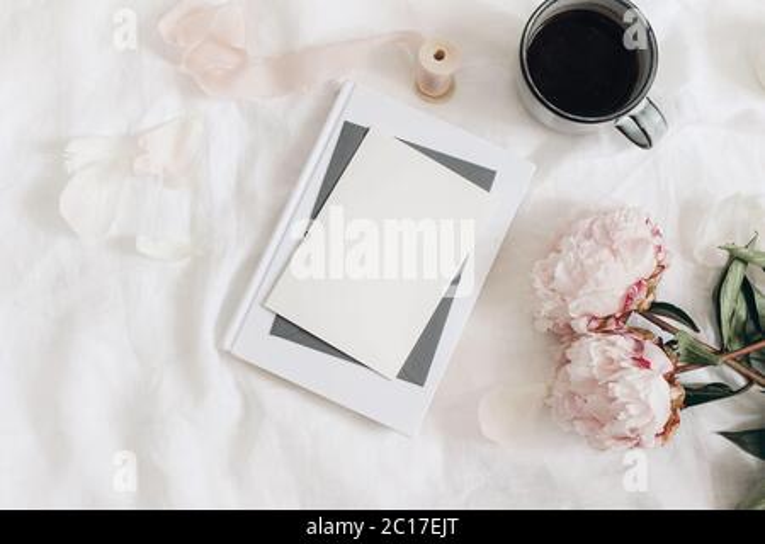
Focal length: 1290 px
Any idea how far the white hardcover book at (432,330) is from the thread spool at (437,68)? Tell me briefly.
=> Around 0.184 metres, point to point.
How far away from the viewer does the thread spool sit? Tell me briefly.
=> I'd say 0.906 metres.
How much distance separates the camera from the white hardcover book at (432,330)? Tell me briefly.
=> 0.912 metres.
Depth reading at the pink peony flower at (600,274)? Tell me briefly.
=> I'd say 0.845 metres.
